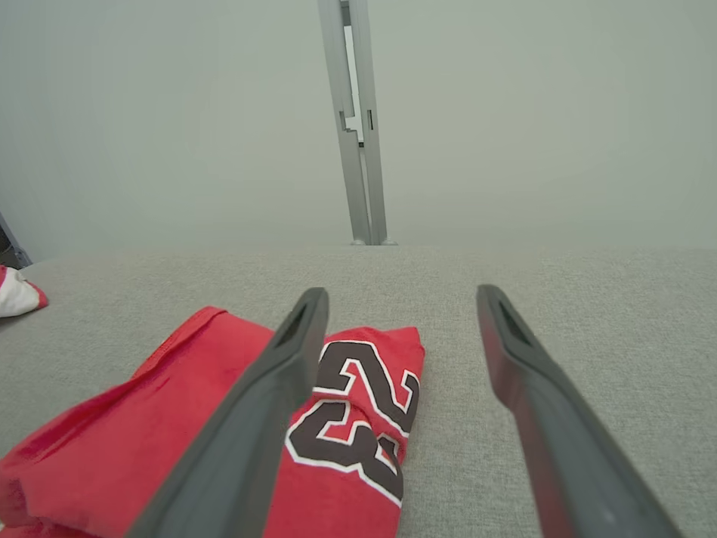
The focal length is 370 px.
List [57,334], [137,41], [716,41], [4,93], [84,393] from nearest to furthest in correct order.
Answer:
[84,393], [57,334], [716,41], [137,41], [4,93]

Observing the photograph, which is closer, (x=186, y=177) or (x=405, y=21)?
(x=405, y=21)

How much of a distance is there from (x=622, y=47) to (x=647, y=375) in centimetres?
56.4

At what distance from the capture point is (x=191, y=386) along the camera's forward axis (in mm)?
246

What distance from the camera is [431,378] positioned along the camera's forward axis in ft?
0.876

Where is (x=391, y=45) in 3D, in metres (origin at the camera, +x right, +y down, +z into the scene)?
(0.057, -0.383, 0.631)

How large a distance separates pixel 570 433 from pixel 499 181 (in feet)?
2.296

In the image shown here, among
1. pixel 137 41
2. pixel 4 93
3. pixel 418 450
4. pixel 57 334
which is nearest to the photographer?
pixel 418 450

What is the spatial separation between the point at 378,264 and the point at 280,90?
468 mm

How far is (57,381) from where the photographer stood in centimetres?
32.1

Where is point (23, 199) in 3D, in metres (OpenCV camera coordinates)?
(-0.874, -0.183, 1.008)

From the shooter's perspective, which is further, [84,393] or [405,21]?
[405,21]

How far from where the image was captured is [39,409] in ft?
0.972

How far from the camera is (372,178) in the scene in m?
0.756

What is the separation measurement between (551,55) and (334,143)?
0.408m

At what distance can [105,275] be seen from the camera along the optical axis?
19.68 inches

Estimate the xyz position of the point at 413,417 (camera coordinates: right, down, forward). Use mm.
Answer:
(34, 91, 226)

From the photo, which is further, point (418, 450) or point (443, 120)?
point (443, 120)

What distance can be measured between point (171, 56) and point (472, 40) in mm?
567

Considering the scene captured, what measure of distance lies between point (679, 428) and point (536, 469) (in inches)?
8.79

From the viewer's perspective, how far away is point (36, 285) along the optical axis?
511 mm

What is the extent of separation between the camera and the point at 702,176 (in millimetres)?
600

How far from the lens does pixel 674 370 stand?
246 millimetres
